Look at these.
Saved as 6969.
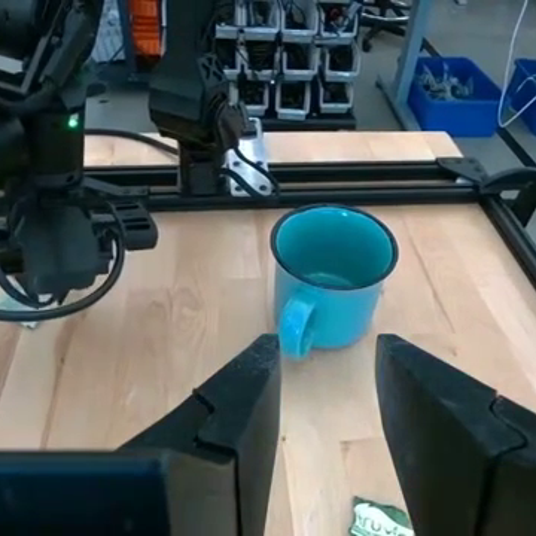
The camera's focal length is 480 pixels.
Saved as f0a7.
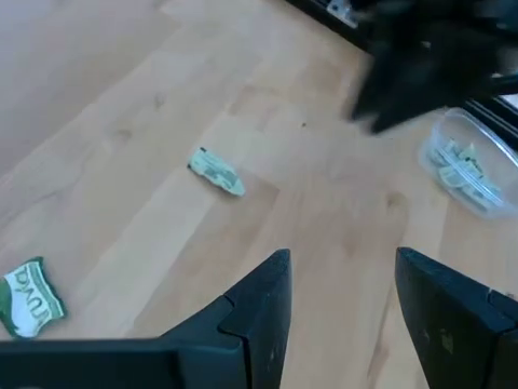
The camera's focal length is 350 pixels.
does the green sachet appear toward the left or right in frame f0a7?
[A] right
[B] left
B
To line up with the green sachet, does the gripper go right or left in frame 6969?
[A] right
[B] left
A
